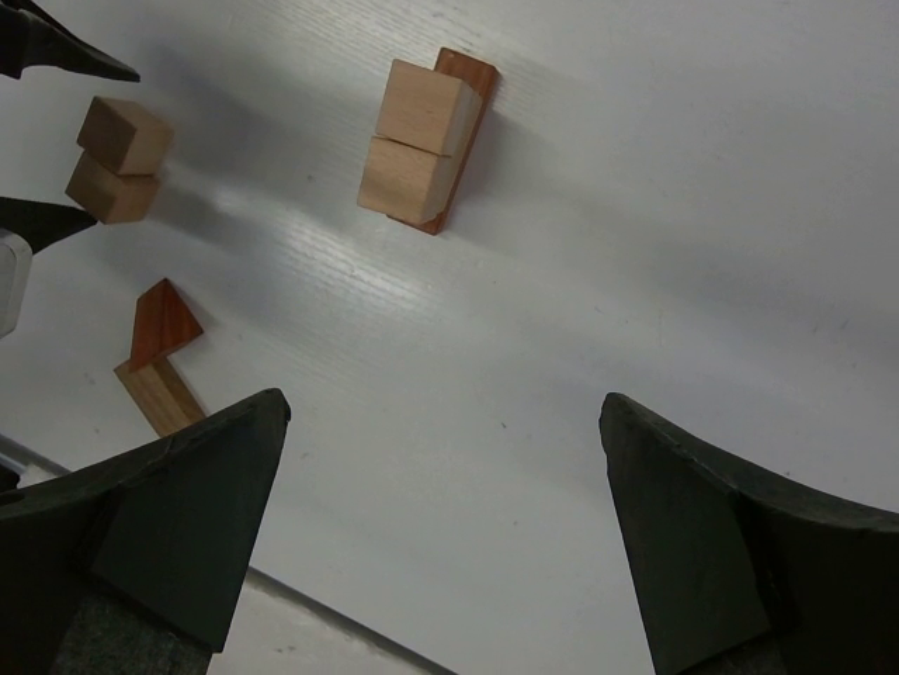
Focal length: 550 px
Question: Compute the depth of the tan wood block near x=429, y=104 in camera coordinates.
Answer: 221 mm.

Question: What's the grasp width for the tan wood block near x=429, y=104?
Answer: 37 mm.

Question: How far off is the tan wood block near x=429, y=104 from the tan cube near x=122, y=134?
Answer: 187 mm.

